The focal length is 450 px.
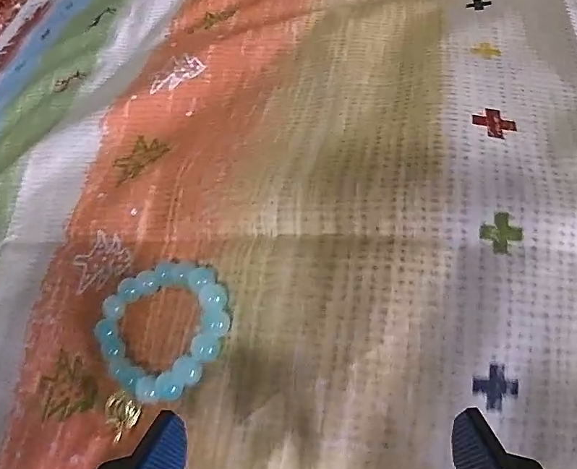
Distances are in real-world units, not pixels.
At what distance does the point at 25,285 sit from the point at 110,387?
0.10 meters

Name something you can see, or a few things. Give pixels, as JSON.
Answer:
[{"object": "bracelet", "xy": [162, 340]}]

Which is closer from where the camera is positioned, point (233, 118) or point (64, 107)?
point (233, 118)

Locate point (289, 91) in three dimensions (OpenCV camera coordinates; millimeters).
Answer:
(0, -79, 237)

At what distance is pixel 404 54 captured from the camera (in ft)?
0.74

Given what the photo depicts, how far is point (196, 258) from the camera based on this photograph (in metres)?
0.20

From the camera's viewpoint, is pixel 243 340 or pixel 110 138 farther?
pixel 110 138

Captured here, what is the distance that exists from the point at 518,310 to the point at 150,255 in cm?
16.5

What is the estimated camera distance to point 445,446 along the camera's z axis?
0.422 ft

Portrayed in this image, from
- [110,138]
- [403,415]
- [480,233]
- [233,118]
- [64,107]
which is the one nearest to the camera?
[403,415]

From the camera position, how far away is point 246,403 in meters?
0.16

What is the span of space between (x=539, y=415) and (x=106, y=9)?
0.50m

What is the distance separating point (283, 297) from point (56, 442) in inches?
5.23

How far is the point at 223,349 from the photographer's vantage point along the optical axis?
0.17 meters

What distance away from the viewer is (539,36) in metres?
0.20

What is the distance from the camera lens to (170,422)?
0.10 m

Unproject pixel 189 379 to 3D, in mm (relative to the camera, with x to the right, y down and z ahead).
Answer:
(-41, 57, 170)

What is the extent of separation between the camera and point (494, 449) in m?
0.09
